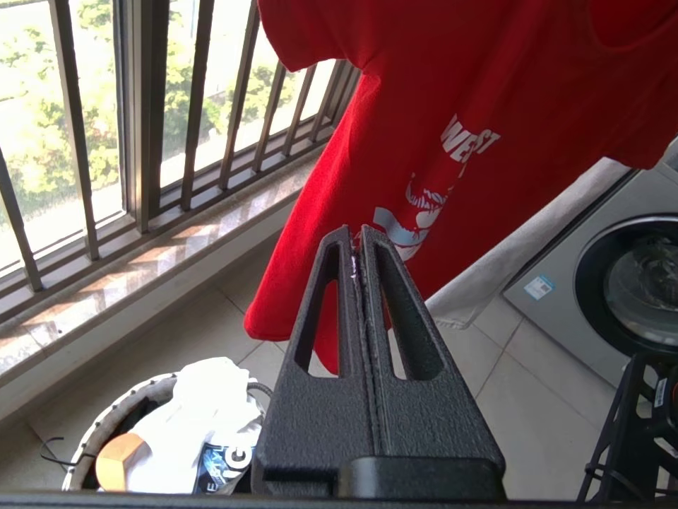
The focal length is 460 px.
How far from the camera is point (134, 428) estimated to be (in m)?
0.834

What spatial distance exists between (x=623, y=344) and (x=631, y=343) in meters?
0.022

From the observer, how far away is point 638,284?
143.5cm

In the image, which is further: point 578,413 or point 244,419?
point 578,413

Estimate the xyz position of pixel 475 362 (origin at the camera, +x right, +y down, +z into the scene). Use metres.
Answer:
(0.437, 0.348, 1.493)

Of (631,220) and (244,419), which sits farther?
(631,220)

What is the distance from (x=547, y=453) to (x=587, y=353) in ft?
1.243

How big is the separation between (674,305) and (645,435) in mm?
1151

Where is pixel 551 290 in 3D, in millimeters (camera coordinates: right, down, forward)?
(692, 117, 1529)

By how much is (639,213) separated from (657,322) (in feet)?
1.212

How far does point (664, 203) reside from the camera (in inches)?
48.11

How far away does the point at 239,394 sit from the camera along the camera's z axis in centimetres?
85.3

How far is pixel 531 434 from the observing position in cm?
141.4

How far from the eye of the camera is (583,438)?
148.0 centimetres

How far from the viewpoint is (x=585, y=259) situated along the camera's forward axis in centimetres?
139.1

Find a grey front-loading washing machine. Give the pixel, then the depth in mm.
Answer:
(659, 283), 1431 mm

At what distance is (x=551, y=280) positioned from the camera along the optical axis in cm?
151.4
